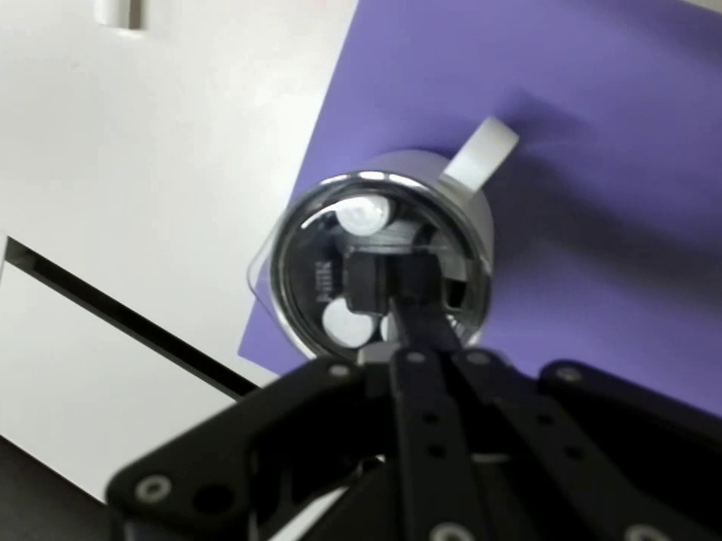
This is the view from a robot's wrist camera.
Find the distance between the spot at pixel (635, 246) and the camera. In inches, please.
Approx. 10.8 inches.

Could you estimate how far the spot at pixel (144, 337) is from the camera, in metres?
Approx. 0.370 metres.

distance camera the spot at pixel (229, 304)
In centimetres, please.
Approx. 34.0 centimetres.

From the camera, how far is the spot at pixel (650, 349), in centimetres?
Approx. 28.7 centimetres.

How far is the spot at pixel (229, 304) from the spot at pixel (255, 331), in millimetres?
Approx. 23 millimetres.

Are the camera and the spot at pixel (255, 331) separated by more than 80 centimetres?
No.

